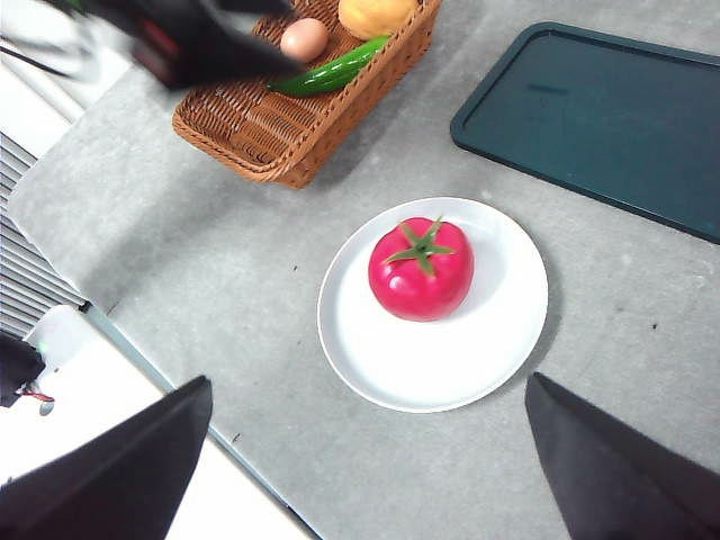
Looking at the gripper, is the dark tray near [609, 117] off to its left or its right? right
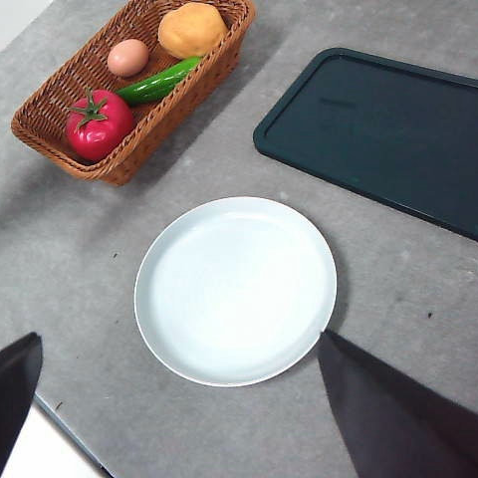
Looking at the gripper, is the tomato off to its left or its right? left
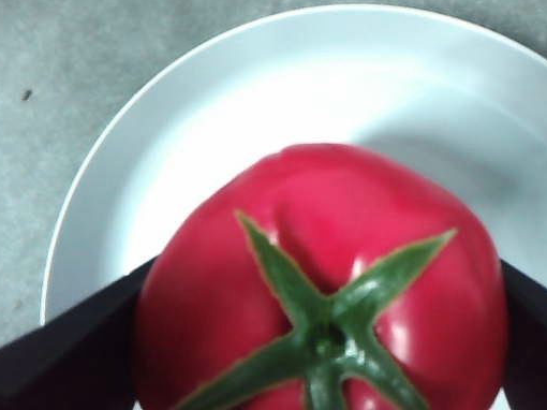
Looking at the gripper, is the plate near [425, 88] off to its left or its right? right
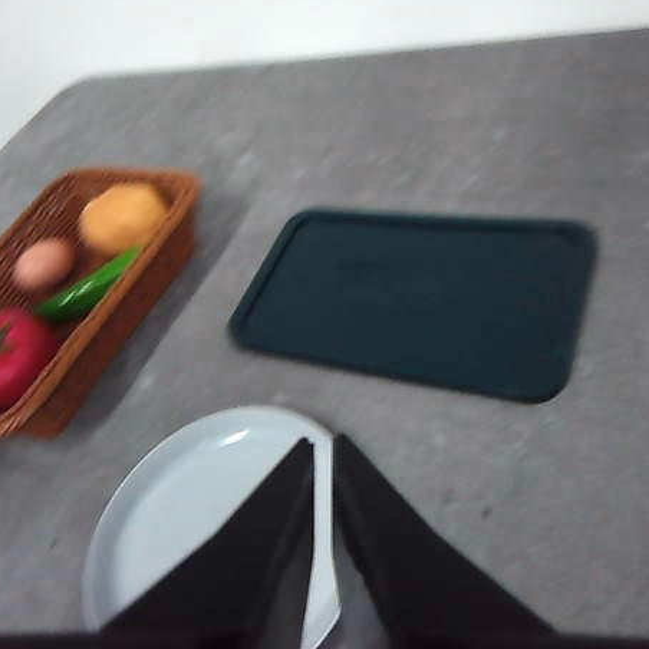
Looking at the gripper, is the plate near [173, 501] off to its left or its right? left
